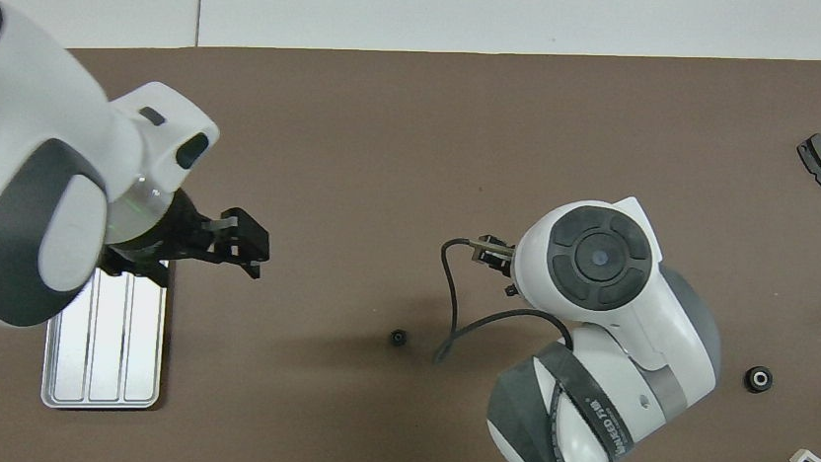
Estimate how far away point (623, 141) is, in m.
0.919
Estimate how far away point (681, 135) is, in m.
0.920
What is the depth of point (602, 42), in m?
0.936
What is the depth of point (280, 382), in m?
0.865
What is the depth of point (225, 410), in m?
0.856
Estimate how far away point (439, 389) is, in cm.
86.6
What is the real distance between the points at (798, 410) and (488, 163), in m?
0.513
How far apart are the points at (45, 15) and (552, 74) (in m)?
0.707
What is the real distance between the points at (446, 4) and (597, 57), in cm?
22.3
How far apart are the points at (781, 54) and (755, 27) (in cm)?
5.2
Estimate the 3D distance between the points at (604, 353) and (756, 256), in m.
0.504
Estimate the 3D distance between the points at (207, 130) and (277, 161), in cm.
39.1
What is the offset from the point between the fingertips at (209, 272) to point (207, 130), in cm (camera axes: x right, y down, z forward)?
6.4, -9.8, -16.5
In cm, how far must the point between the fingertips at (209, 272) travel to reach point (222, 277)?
21.0
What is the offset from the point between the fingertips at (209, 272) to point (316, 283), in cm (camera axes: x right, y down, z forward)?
5.9, 0.1, 20.2
